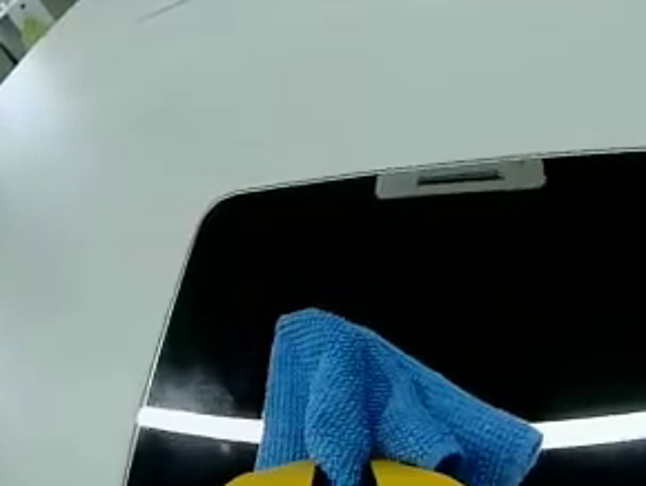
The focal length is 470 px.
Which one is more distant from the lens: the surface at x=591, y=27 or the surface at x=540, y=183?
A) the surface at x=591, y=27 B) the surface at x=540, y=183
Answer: A
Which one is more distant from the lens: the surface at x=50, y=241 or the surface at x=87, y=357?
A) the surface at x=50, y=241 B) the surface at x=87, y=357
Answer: A
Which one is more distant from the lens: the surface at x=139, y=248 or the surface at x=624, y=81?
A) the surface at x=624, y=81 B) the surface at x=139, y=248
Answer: B
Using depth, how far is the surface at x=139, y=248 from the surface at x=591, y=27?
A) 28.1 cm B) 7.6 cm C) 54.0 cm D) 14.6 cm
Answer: A
